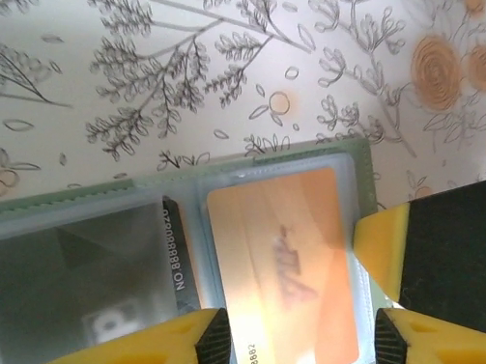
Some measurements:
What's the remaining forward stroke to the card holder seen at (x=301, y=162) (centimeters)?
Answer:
7.6 centimeters
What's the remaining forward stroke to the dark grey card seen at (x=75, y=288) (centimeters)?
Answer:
1.9 centimeters
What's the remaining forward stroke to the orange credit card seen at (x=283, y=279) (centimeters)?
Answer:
5.1 centimeters
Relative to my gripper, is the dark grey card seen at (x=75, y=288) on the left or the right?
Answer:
left
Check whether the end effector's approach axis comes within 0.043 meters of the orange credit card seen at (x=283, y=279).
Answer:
yep
